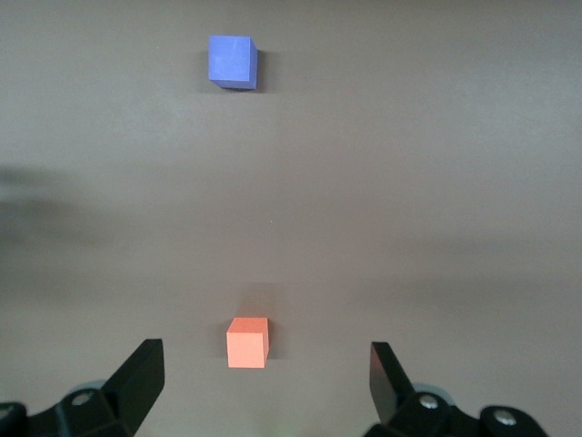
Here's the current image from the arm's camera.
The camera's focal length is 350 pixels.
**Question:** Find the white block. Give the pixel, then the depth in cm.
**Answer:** There isn't a white block in this view.

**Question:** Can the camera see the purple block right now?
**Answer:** yes

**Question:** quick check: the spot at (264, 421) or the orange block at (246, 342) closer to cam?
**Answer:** the orange block at (246, 342)

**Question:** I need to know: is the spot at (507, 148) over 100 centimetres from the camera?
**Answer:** no

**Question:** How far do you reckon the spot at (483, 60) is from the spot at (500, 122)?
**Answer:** 9.8 centimetres

